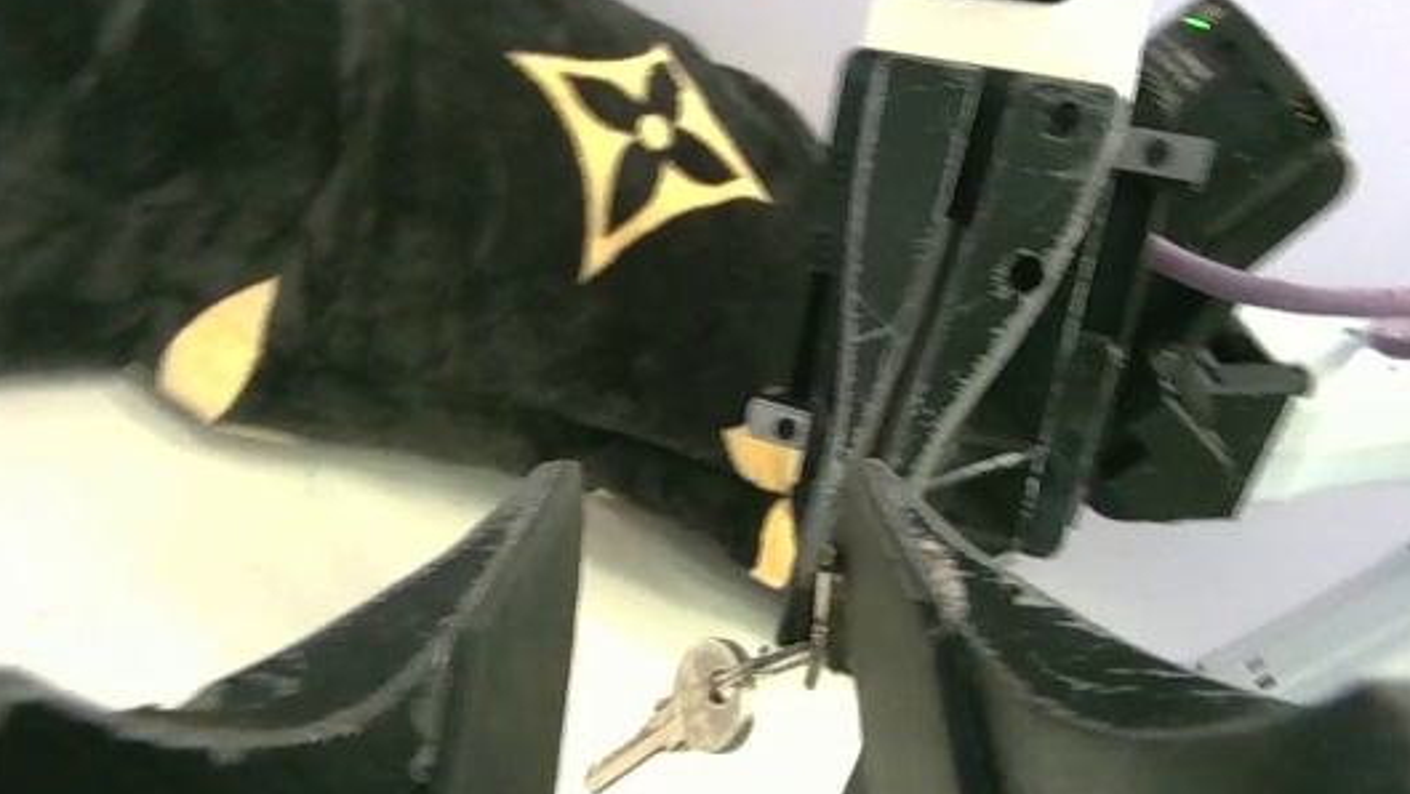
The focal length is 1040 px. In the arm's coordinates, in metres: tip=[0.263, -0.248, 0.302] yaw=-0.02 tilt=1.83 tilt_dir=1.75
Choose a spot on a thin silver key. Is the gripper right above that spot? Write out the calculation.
Thin silver key: at (699, 720)
Going straight down, the gripper lands: below the image
Error right in the image ~ 0.033 m
Error up in the image ~ 0.006 m
Image right, in the arm's axes = (cos(yaw), sin(yaw)) = (cos(-0.02), sin(-0.02)) = (1.000, -0.020)
Image up, in the arm's axes = (-sin(yaw), cos(yaw)) = (0.020, 1.000)
Move = error right * image right + error up * image up = 0.033 * (1.000, -0.020) + 0.006 * (0.020, 1.000) = (0.033, 0.005) m
Target = tip + move = (0.263, -0.248) + (0.033, 0.005) = (0.296, -0.243) m
Distance to move = sqrt(0.033**2 + 0.005**2) = 0.033 m
Lined up (within 0.02 m)? 0.033 >= 0.02, so no
